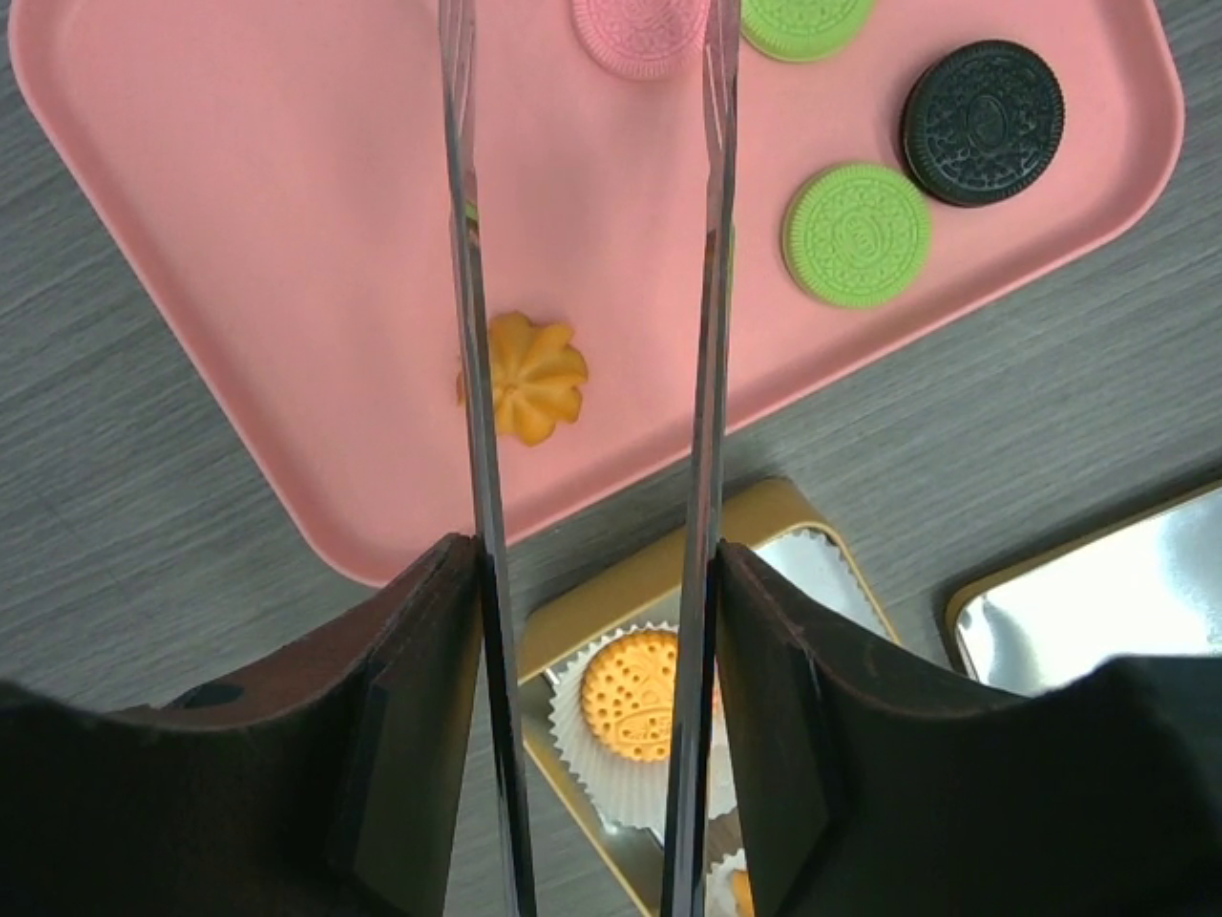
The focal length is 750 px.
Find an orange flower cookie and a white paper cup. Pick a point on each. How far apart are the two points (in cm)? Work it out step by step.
Orange flower cookie: pixel (541, 371), depth ≈ 23.9 cm
White paper cup: pixel (625, 791), depth ≈ 26.5 cm
Difference across the image ≈ 14.8 cm
Depth difference = 26.5 - 23.9 = 2.6 cm
Total distance = sqrt(difference across the image^2 + depth difference^2) = sqrt(14.8^2 + 2.6^2) = 15.0 cm
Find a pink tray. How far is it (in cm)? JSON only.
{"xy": [252, 144], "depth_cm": 23.4}
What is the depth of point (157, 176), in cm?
23.7
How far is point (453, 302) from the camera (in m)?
0.245
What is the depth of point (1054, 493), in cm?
26.1
